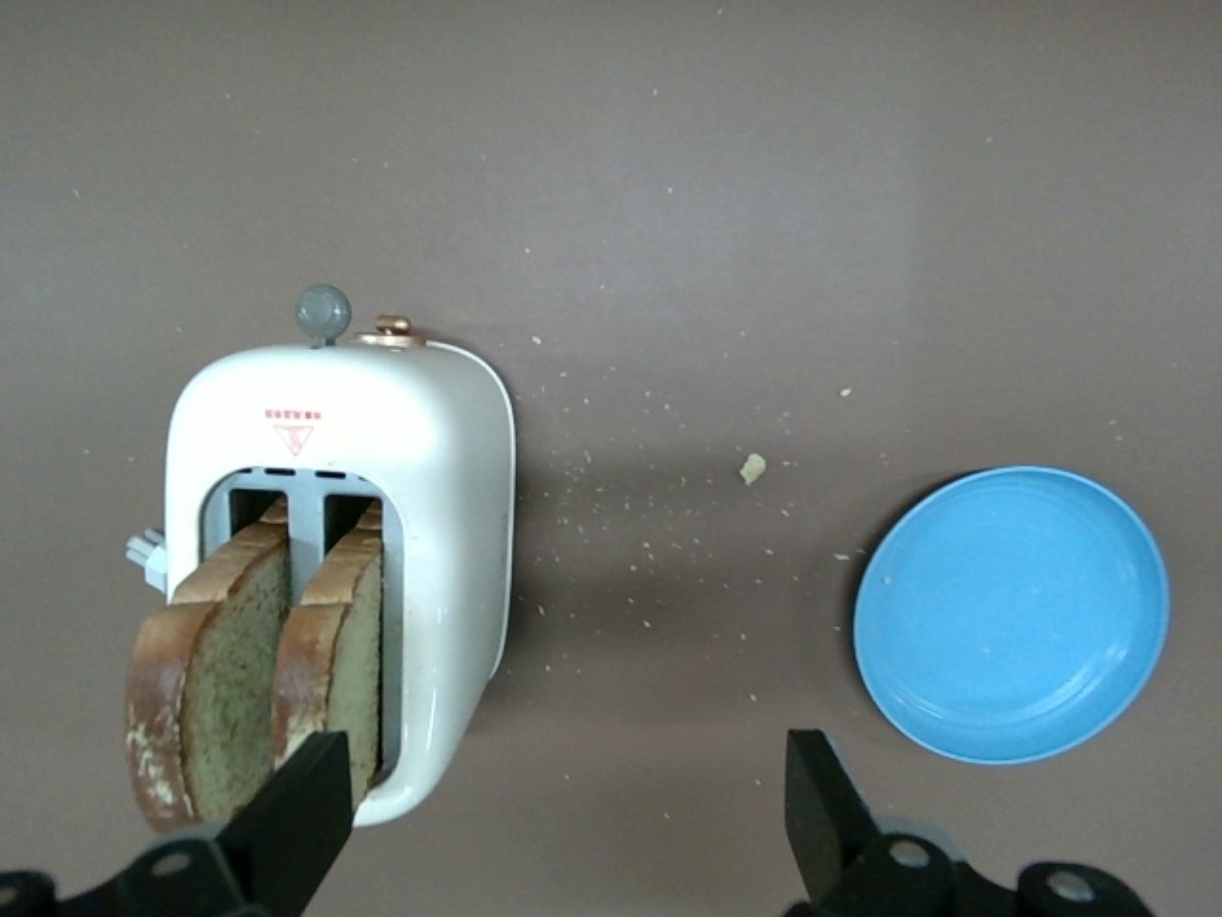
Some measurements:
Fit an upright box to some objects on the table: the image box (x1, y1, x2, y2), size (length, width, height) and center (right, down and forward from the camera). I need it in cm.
- blue plate: [855, 466, 1170, 764]; [19.4, 18.8, 2.0]; [25.8, 10.3, 47.7] cm

